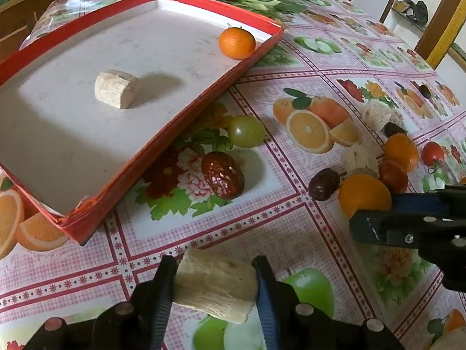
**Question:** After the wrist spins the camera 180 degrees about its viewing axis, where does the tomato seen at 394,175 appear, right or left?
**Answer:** left

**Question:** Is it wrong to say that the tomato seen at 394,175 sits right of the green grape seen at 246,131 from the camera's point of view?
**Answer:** no

